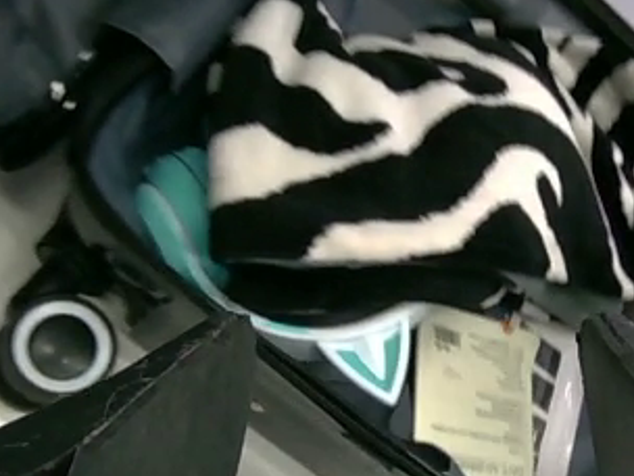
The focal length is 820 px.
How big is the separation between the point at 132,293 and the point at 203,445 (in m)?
0.33

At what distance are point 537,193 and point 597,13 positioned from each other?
0.664ft

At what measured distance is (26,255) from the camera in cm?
48.7

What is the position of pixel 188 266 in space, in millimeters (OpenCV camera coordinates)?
(-63, 14, 428)

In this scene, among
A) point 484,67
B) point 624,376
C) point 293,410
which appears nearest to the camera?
point 624,376

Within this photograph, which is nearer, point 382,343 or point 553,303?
point 382,343

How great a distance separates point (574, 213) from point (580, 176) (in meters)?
0.03

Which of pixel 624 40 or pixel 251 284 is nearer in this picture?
pixel 251 284

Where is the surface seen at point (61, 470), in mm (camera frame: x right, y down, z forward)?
(-26, 24, 90)

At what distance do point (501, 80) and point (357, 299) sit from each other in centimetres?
20.1

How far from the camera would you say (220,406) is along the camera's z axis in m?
0.15

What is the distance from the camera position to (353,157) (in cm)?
45.0

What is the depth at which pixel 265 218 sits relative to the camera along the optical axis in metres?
0.41

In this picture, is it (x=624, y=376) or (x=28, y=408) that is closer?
(x=624, y=376)

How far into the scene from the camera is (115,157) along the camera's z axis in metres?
0.42

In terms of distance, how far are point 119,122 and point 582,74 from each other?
1.166 ft

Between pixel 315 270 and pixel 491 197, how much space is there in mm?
113

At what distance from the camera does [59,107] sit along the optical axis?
0.42 metres

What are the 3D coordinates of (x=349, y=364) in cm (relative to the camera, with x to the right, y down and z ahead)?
(1.8, 6.6, 42.7)

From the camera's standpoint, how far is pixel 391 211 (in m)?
0.44

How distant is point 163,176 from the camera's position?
1.457 feet

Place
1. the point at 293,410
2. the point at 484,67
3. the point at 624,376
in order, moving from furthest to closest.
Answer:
the point at 484,67 → the point at 293,410 → the point at 624,376

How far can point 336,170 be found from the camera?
0.44 metres
